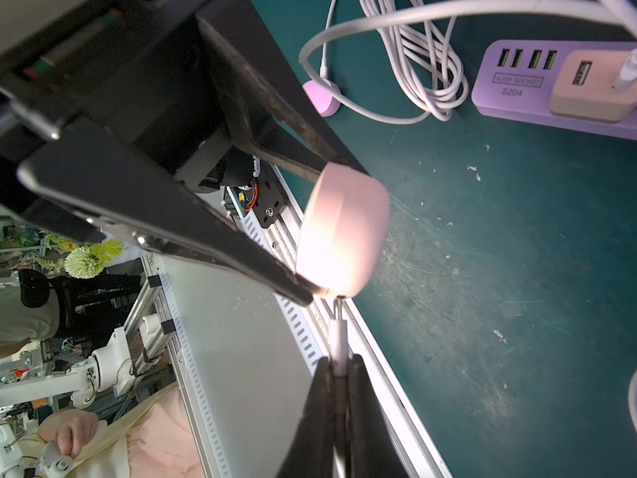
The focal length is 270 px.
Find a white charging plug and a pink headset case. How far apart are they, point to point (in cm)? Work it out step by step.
White charging plug: at (338, 341), depth ≈ 9.1 cm
Pink headset case: at (343, 232), depth ≈ 8.3 cm
Gap in the image plane ≈ 3.5 cm
Depth gap = 9.1 - 8.3 = 0.8 cm
Distance = √(gap in the image plane² + depth gap²) = √(3.5² + 0.8²) = 3.6 cm
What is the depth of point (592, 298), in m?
0.215
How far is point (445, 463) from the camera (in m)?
0.288
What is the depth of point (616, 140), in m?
0.204
